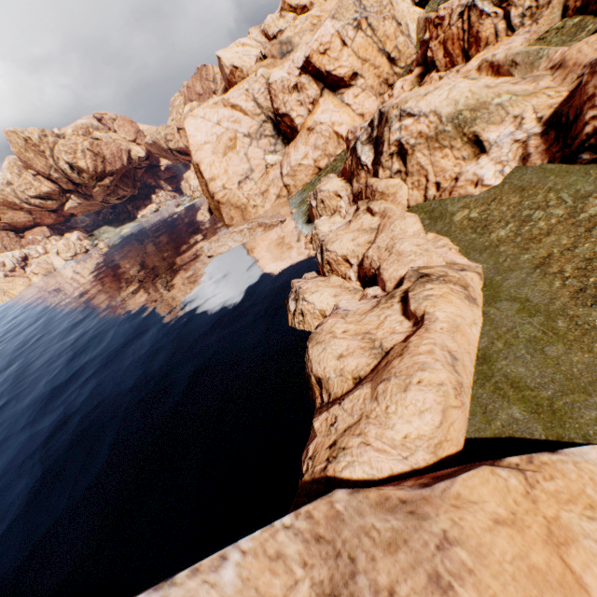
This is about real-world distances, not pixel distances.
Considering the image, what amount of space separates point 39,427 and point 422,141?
3987 centimetres

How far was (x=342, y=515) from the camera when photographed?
609 centimetres

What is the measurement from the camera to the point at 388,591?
16.6 feet

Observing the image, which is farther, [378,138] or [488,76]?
[488,76]

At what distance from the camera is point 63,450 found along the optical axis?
2220cm

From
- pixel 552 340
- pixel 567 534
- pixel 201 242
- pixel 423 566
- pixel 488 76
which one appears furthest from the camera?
pixel 201 242

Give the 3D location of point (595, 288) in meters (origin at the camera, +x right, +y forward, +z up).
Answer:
(11.73, 11.79, 0.39)

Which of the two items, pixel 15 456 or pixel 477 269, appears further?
pixel 15 456

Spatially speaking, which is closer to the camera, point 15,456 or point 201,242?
point 15,456

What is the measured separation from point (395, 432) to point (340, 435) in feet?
5.60

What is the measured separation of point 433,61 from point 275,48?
32.4 m

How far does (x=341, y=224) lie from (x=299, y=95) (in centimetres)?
3800

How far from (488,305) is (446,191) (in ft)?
38.2

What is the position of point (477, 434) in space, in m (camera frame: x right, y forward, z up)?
(6.50, 10.87, -4.94)

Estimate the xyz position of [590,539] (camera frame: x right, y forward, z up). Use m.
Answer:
(5.68, 5.79, -4.68)

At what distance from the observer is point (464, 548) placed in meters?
5.32

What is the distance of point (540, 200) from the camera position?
645 inches

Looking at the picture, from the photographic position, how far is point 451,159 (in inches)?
864

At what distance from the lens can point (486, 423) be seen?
1093 cm

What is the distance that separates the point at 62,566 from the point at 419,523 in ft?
61.9

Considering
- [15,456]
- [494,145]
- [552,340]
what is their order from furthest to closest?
[15,456] → [494,145] → [552,340]

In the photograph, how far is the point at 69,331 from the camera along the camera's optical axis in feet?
150

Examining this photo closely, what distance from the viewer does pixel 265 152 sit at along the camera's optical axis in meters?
59.8
